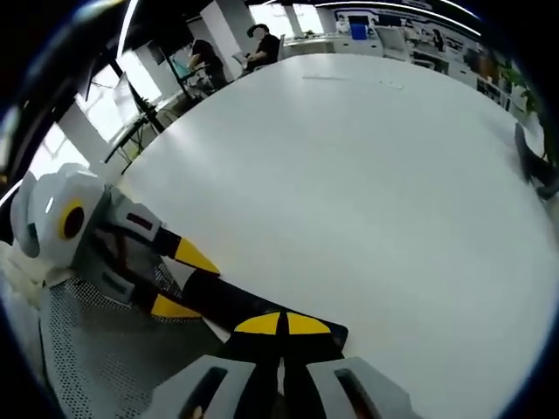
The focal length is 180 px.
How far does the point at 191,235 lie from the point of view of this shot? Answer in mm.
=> 214 mm.
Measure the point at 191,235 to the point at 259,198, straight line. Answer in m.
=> 0.099 m.
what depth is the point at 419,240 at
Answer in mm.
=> 134 mm.
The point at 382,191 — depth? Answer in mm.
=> 171 mm.
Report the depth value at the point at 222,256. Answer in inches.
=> 7.3 in.
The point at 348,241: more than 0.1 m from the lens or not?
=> Yes.
